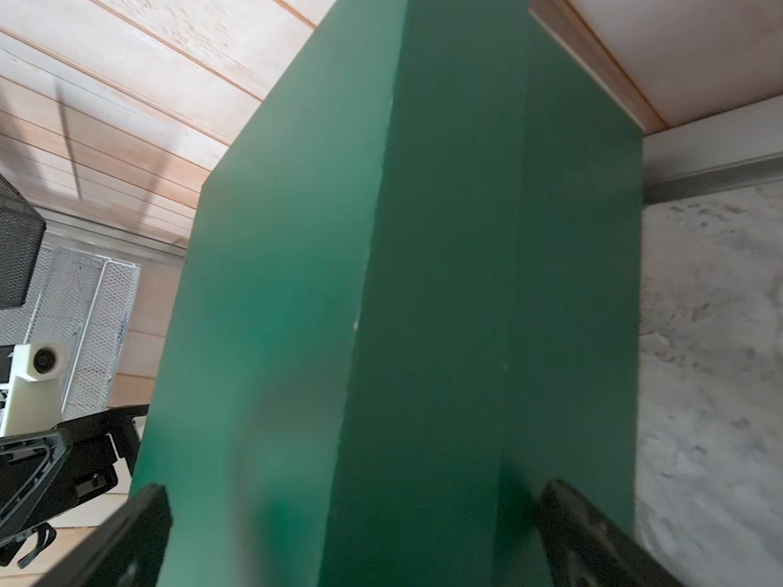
Please report the distance between the lens and the dark green shoebox at [394, 304]. [centimeters] 7.8 centimetres
How should I move — left/right, up/down — so the gripper aims at the dark green shoebox at [394, 304] (centimeters)? right: 0.6 centimetres, up: 5.0 centimetres
